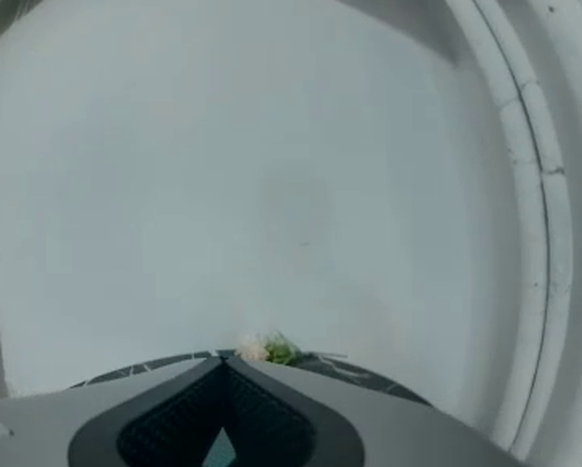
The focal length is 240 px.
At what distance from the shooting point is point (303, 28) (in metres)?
0.675

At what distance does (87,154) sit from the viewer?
0.625 meters

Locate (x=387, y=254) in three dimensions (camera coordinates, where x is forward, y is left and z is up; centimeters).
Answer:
(67.8, -26.8, -5.6)

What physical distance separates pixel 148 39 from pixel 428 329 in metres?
1.330

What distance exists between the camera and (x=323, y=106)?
2.211 ft

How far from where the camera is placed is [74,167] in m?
0.620

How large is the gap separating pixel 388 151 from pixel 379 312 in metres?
0.448

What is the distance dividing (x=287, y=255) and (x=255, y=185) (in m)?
0.212

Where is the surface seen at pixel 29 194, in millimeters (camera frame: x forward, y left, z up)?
(603, 999, 168)

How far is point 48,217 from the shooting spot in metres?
0.610

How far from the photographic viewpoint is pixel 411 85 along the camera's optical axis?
692 mm

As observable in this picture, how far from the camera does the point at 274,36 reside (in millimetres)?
668

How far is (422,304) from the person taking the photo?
26.84 inches

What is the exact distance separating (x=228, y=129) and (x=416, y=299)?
2.375ft

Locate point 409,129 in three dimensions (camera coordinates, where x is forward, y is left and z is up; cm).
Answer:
(68.9, -35.9, 30.3)

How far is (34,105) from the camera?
0.604m

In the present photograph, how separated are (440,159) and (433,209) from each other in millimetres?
151

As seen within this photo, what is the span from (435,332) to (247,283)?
1.909ft
